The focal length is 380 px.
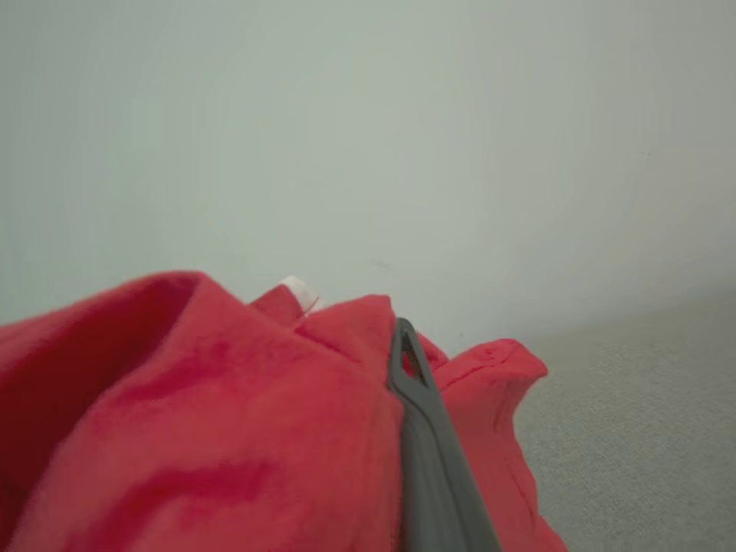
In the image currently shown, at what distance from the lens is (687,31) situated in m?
0.620

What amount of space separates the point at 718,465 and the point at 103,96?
2.962ft

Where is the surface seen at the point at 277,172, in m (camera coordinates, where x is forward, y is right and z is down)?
(0.683, -0.159, -0.179)

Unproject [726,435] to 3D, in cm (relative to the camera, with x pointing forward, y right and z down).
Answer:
(25.6, 27.6, 12.2)

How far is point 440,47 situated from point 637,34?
0.341m

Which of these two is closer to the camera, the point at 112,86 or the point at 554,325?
the point at 112,86

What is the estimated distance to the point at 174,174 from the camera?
0.680 meters

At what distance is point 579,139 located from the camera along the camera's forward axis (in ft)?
2.200

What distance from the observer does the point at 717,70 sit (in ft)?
2.086

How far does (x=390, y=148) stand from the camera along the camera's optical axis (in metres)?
0.676

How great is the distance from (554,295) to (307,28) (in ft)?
2.156

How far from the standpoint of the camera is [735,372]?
31.0 cm

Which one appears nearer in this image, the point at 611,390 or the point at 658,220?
the point at 611,390

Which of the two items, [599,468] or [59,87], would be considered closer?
[599,468]

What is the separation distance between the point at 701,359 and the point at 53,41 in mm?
984

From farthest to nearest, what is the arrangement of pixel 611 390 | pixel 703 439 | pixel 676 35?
pixel 676 35 → pixel 611 390 → pixel 703 439

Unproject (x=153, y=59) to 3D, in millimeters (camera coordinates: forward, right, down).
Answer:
(633, -342, -345)

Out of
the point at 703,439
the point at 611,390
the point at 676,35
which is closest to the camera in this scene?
the point at 703,439

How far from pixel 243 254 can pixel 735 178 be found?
0.964 meters

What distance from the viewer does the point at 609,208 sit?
703mm

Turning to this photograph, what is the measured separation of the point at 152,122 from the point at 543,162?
0.678 m

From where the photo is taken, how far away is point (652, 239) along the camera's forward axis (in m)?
0.719

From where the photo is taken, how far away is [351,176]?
2.254ft
